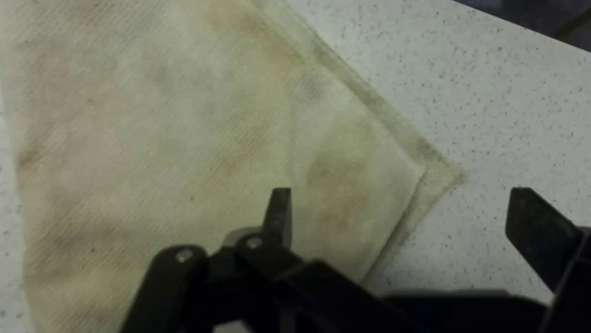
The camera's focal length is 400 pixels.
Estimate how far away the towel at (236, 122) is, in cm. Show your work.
Physical span ~ 17.1 cm
Opposite edges: (13, 151), (385, 103)
Apparent span = sqrt((385 - 13)**2 + (151 - 103)**2) = 375 px
Distance = focal length * physical span / apparent span = 400 * 17.1 / 375 = 18.2 cm
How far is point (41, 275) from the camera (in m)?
0.17
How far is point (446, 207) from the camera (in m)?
0.24
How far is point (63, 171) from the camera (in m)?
0.17
